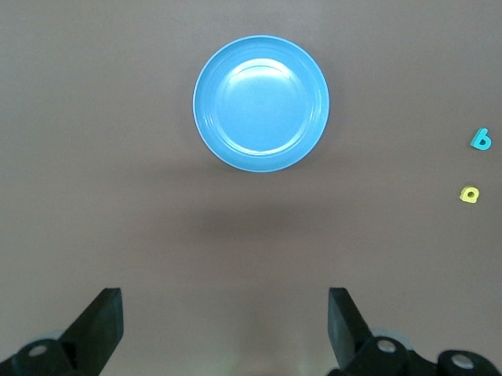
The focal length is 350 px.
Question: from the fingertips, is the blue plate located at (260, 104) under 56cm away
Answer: Yes.

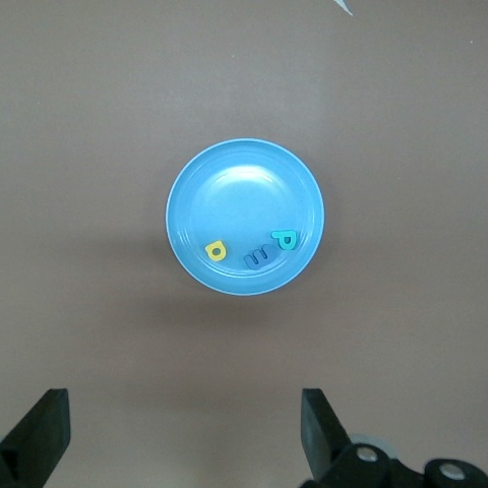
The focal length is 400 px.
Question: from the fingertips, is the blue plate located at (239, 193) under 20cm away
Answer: No.

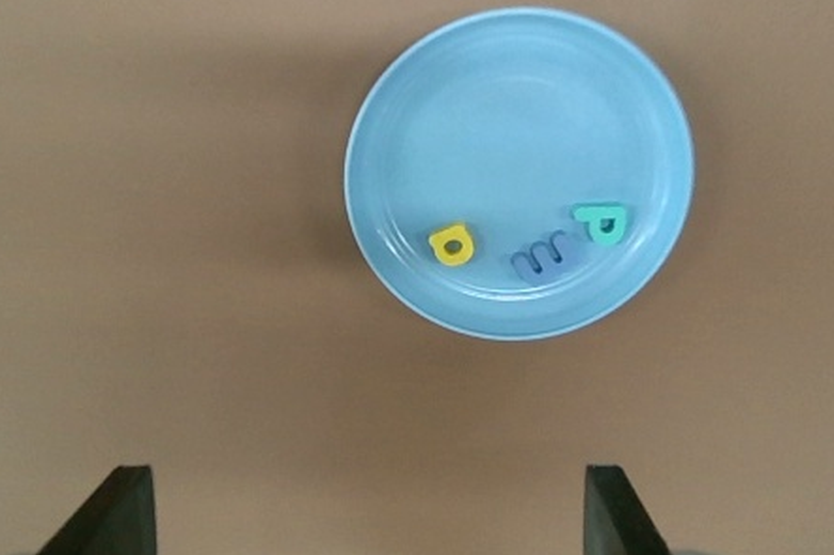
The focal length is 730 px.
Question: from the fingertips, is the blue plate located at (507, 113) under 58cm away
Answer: Yes.

